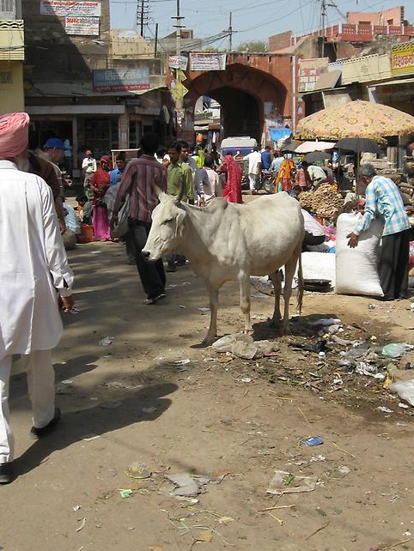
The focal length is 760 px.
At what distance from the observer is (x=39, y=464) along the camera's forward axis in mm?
4322

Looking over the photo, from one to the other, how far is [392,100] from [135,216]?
65.5 feet

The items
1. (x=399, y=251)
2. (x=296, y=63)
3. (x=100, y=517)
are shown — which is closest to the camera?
(x=100, y=517)

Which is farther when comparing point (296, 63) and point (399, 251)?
point (296, 63)

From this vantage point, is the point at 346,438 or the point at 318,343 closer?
the point at 346,438

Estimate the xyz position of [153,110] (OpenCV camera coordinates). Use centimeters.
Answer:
(-219, -673, 3069)

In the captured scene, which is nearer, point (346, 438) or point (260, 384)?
point (346, 438)

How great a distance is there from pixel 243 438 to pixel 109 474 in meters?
0.91

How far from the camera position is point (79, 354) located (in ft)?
21.5

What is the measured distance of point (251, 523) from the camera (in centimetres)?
375

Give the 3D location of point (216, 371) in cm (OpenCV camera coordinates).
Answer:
(8, 75, 596)

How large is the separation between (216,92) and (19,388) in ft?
133

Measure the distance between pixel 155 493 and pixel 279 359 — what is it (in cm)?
248

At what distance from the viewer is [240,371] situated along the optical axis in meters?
5.96

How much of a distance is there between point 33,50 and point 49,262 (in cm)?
2726

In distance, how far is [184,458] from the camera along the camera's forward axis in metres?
4.45

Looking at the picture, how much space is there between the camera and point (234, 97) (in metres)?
44.8

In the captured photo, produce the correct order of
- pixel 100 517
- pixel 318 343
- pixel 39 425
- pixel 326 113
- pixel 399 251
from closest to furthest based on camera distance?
pixel 100 517 → pixel 39 425 → pixel 318 343 → pixel 399 251 → pixel 326 113

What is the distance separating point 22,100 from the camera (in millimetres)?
24307

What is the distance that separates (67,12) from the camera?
29908 millimetres

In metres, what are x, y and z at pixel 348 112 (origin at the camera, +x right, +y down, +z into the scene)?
(2.54, -2.92, 13.45)

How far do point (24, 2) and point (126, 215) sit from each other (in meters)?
24.0

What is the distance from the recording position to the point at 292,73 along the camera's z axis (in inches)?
1485
